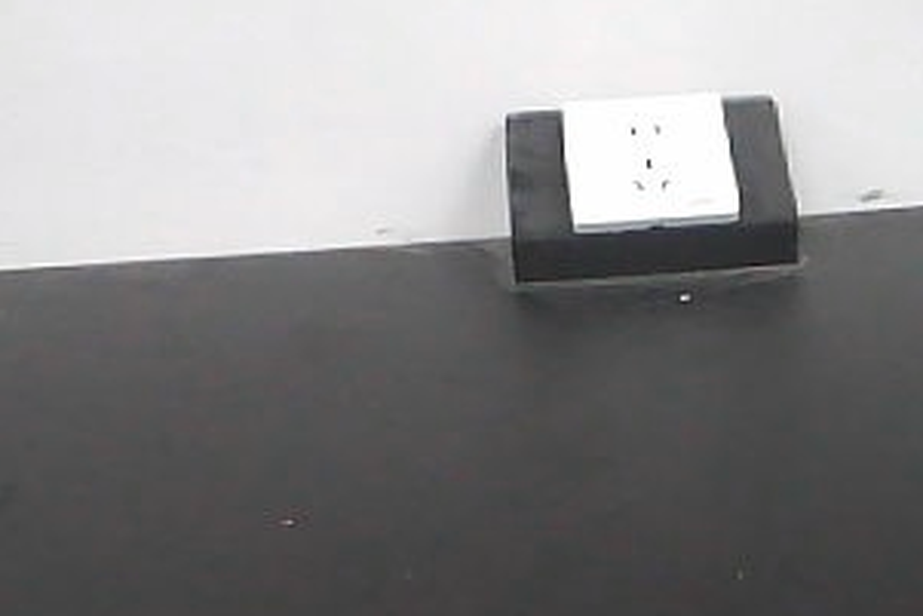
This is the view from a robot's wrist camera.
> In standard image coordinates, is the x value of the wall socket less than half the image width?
No
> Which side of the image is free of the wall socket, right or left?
Left
